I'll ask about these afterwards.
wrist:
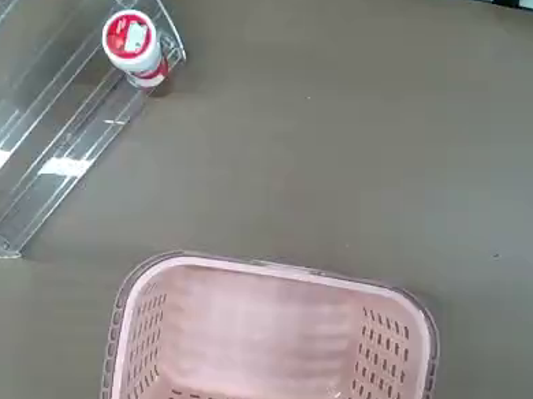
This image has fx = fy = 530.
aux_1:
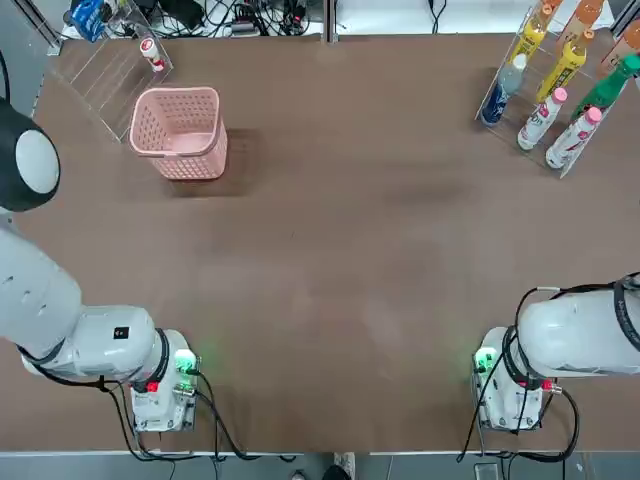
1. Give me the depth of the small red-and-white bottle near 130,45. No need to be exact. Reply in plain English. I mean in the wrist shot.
The small red-and-white bottle near 130,45 lies at roughly 20 in from the camera.
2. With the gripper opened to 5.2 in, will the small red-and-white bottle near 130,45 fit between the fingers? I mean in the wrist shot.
yes
